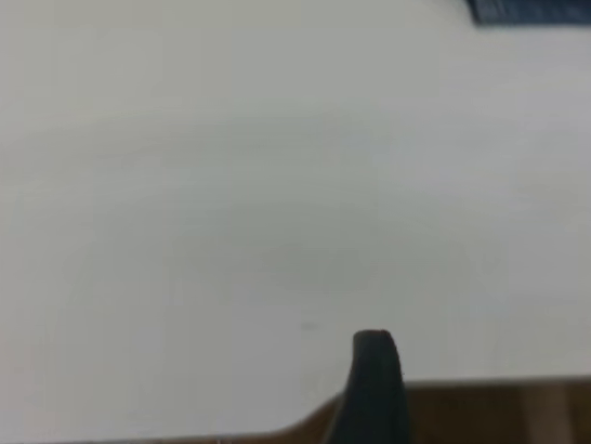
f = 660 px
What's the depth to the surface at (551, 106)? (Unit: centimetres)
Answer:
Approximately 42.5 cm.
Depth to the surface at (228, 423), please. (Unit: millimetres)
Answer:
Approximately 353 mm.
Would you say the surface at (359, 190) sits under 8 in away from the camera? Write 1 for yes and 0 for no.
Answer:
0
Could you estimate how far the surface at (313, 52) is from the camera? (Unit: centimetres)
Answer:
Approximately 43.9 cm.
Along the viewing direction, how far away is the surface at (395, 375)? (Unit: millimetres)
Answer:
Approximately 108 mm.
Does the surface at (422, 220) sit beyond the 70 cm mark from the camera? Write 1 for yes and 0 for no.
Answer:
0
